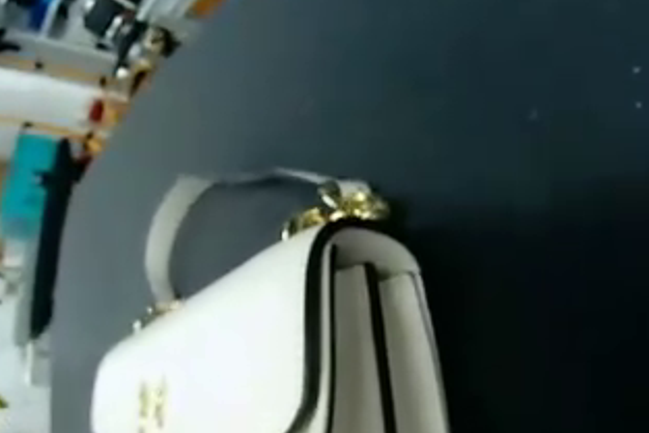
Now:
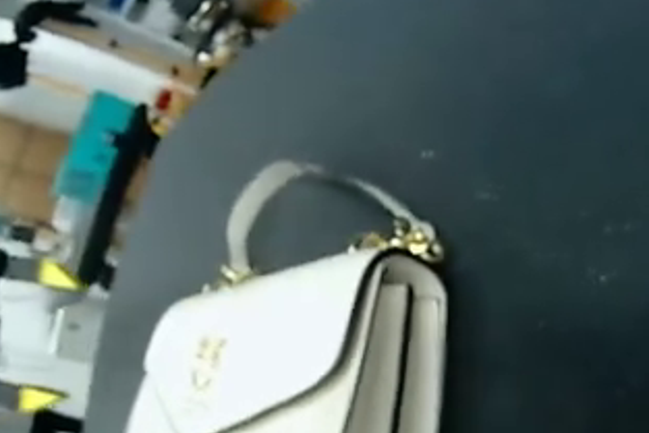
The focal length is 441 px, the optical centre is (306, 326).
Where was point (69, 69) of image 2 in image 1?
out of view
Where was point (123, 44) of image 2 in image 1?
[48, 63]
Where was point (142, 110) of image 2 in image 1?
[64, 145]
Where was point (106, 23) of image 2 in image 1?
[30, 45]
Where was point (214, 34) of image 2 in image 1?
[131, 45]
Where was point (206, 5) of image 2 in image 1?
[118, 19]
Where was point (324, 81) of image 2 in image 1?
[155, 187]
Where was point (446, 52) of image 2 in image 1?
[220, 182]
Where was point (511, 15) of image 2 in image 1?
[264, 139]
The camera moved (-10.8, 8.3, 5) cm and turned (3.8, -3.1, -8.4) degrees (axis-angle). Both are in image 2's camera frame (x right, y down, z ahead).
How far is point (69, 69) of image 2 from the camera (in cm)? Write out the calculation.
Same point in image 1: out of view, so can't triangulate
Depth by eye ≈ 270.6 cm
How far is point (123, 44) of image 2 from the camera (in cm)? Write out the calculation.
Same point in image 1: (48, 63)
Lens distortion: too large to triangulate
Depth by eye ≈ 269.6 cm
